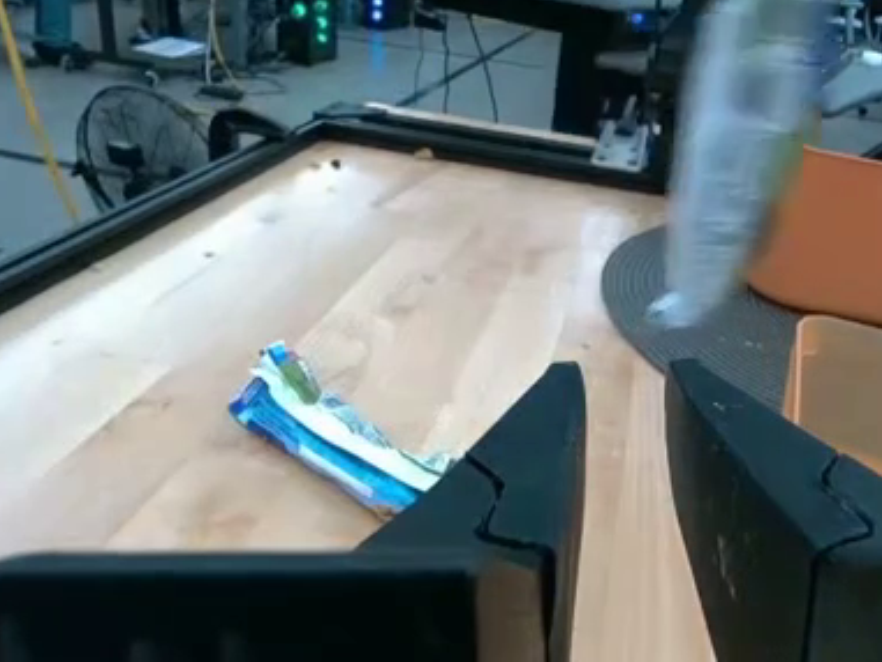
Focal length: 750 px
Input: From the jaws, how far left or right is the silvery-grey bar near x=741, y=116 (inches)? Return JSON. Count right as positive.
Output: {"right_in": 1.6}
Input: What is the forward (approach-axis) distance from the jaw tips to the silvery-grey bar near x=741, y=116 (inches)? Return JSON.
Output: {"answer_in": 4.2}
